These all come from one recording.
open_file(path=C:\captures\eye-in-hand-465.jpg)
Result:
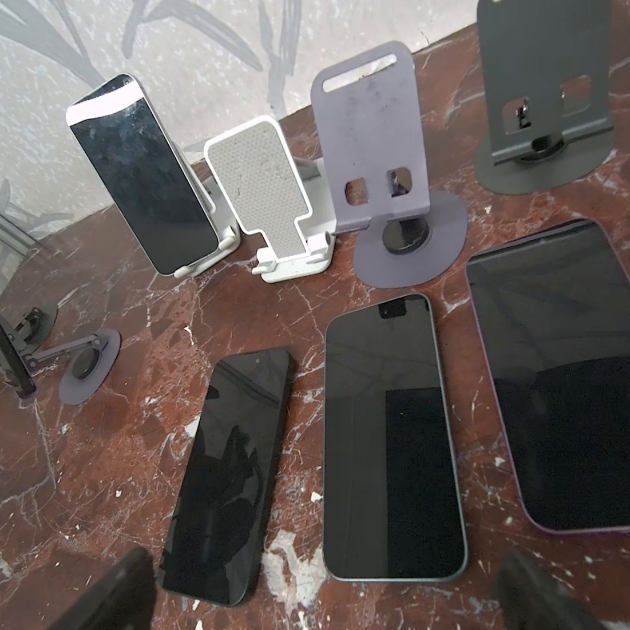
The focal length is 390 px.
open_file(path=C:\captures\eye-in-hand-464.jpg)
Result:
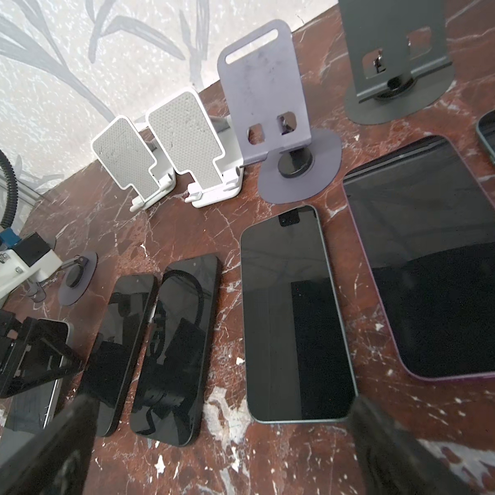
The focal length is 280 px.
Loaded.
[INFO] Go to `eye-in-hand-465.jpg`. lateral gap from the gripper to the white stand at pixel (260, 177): left by 3.9cm
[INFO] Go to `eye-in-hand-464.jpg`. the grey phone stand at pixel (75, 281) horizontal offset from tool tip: left by 20.4cm
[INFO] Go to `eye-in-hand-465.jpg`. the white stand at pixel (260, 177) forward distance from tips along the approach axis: 23.8cm
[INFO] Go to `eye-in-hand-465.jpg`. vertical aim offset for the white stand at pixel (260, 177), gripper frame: up by 6.4cm
